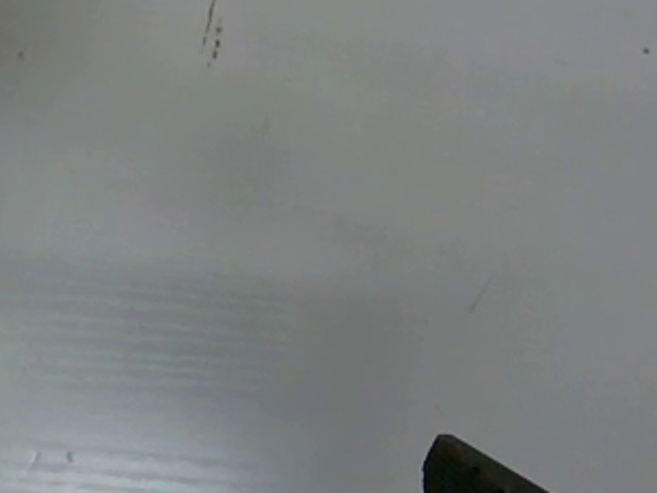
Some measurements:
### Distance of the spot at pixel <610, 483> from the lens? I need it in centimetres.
35.4

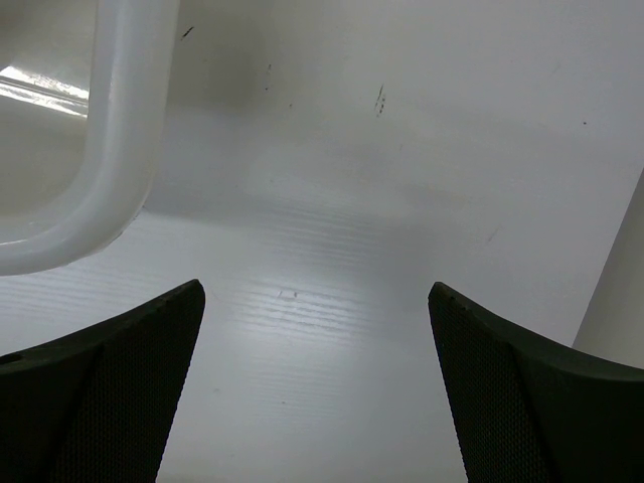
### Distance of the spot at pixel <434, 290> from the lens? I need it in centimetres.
14.4

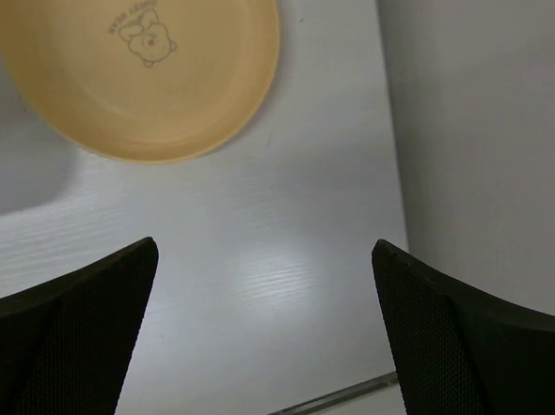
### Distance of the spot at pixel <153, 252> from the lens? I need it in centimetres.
14.8

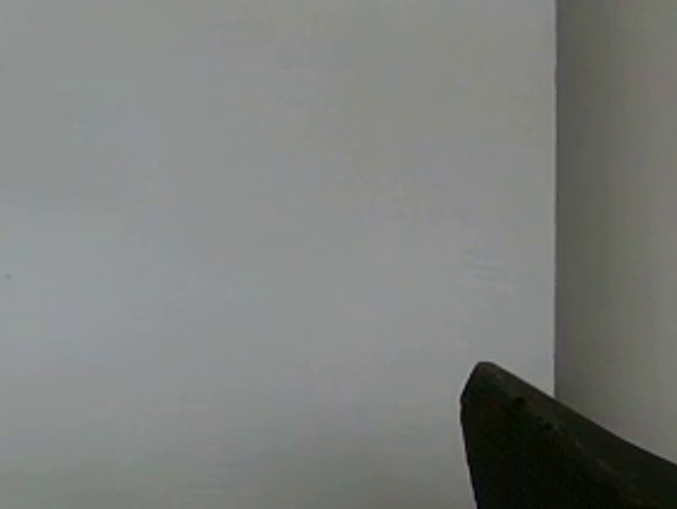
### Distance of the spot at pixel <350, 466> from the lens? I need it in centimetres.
41.0

